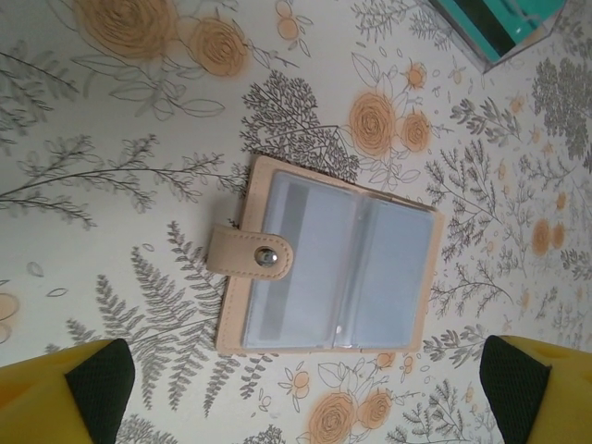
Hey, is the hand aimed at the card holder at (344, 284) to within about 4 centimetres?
no
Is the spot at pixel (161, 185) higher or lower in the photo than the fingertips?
In the photo, the spot at pixel (161, 185) appears higher than the fingertips.
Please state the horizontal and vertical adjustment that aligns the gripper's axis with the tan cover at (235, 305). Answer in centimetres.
Go 3.5 centimetres left and 4.8 centimetres down.
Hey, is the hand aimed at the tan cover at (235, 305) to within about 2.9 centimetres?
no
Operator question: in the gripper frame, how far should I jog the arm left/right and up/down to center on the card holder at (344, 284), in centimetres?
Move 2.5 centimetres right and 5.6 centimetres down.
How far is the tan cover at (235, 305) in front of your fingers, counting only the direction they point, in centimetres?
7.9 centimetres in the pointing direction.
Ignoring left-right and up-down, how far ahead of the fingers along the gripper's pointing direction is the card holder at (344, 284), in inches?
4.3 inches forward.
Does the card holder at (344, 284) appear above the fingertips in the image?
Yes.
